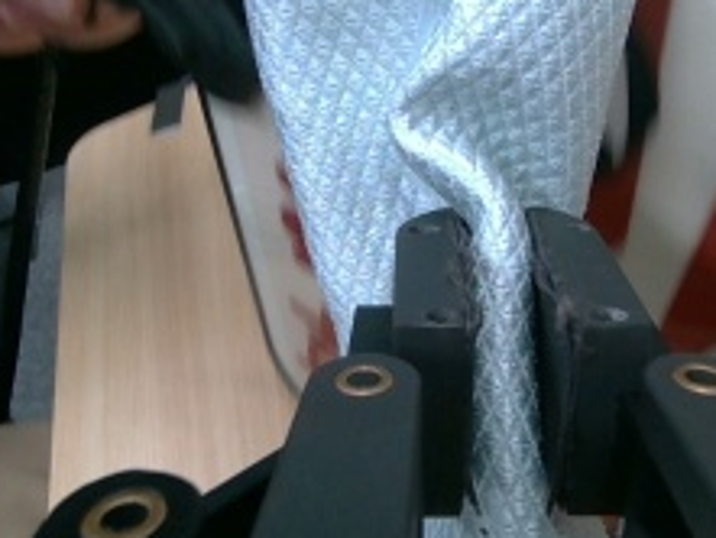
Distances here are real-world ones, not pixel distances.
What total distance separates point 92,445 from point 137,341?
0.177 feet

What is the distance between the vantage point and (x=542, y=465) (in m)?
0.085

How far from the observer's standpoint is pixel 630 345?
7.3cm

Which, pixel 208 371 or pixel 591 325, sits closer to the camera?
pixel 591 325

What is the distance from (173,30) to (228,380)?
18.5 cm

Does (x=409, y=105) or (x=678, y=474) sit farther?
(x=409, y=105)

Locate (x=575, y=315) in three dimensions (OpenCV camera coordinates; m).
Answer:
(0.023, 0.005, 0.074)

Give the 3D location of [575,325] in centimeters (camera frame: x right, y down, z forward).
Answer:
(2.3, 0.6, 7.4)

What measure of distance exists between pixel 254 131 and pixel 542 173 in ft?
0.447

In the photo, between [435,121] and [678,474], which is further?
[435,121]

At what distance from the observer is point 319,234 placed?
120 mm

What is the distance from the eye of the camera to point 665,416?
64 mm

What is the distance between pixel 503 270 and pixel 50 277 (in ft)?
4.698

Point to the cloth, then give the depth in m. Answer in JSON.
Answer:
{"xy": [451, 46], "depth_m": 0.086}

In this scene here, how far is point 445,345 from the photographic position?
76mm

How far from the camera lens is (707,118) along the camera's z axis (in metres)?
0.115

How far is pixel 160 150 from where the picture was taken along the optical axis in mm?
461

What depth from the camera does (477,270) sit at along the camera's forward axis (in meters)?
0.091
